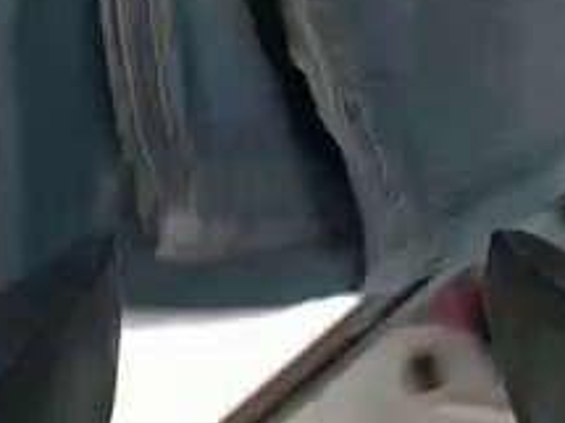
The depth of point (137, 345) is 34.0 centimeters.
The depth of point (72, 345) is 8.2 centimeters.
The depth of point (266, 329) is 35.9 centimeters.
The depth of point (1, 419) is 6.6 centimeters.
